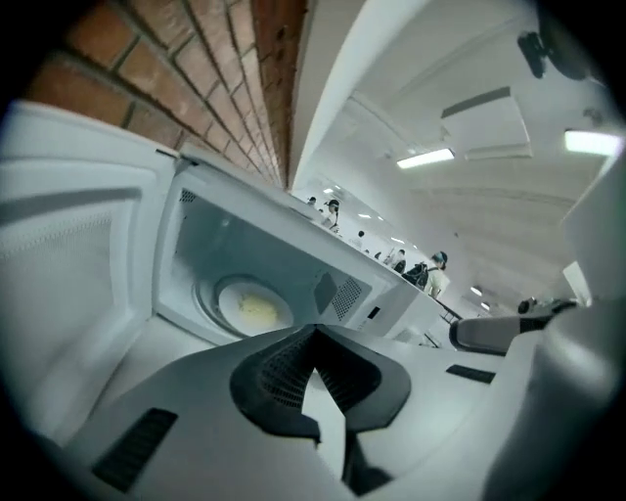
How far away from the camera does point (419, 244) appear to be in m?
3.667

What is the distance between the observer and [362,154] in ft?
9.657

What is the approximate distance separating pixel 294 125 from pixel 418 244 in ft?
14.076

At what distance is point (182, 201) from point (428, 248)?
4.955 meters

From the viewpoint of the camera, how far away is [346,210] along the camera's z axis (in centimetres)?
373.1

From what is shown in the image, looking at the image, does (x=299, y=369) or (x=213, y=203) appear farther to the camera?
(x=213, y=203)

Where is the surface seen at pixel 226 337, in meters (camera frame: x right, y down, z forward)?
(-0.144, 0.141, 0.200)

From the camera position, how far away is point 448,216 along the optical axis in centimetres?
317.7

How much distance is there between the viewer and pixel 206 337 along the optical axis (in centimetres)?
19.2

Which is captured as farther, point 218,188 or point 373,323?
point 373,323

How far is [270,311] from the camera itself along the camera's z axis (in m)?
0.292

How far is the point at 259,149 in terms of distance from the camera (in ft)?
1.930

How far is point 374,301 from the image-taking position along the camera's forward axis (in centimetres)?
20.7

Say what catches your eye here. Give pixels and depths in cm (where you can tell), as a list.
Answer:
- food (256, 311): 27.6 cm
- open door (68, 274)
- plate (233, 292): 28.7 cm

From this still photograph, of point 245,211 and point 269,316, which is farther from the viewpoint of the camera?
point 269,316

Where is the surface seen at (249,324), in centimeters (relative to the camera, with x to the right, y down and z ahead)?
(-11.7, 13.3, 23.9)

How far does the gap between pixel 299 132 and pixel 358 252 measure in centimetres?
90.9

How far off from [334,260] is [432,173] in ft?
11.294
